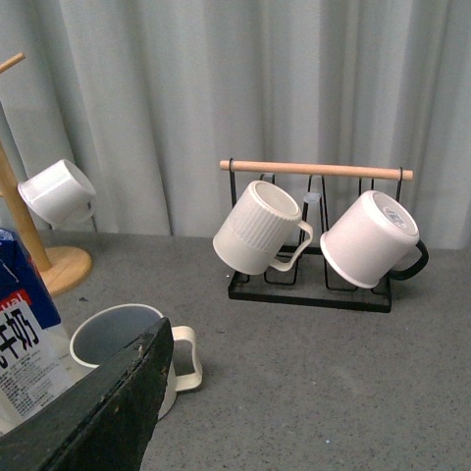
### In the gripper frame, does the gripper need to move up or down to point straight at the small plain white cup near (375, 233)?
Down.

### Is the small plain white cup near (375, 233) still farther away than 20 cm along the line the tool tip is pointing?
Yep.

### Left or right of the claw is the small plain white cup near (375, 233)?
Right.

